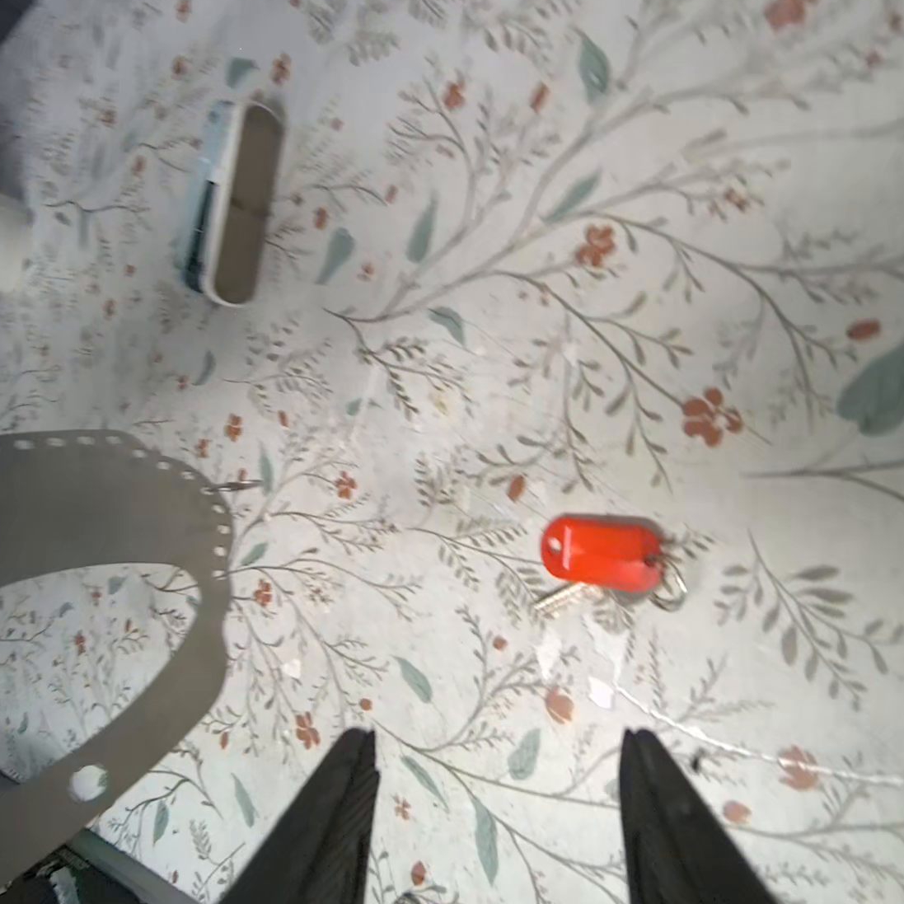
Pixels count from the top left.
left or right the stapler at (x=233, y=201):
Left
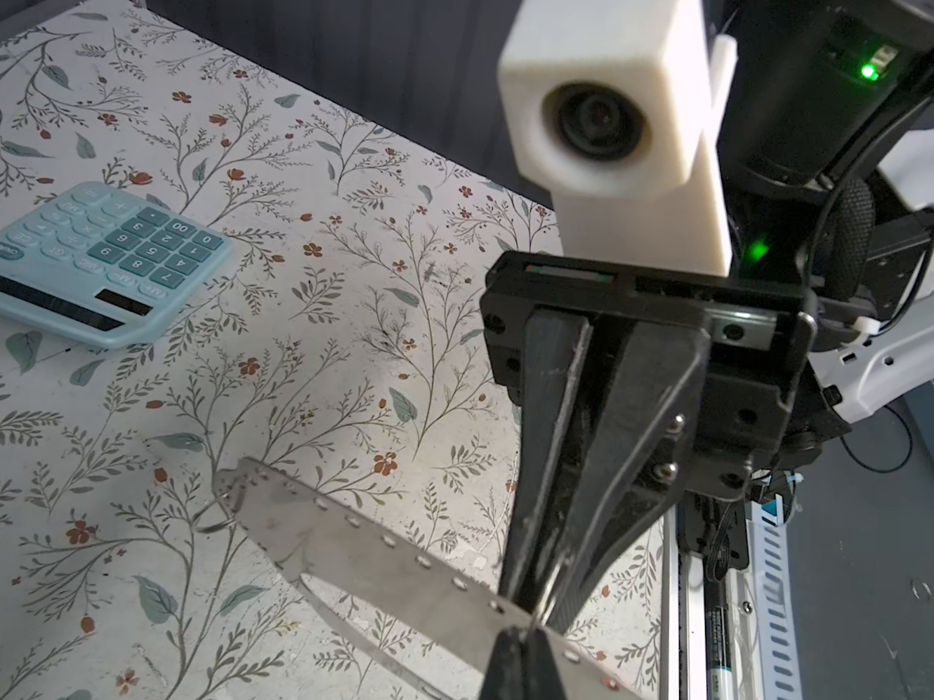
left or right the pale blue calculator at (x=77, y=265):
Left
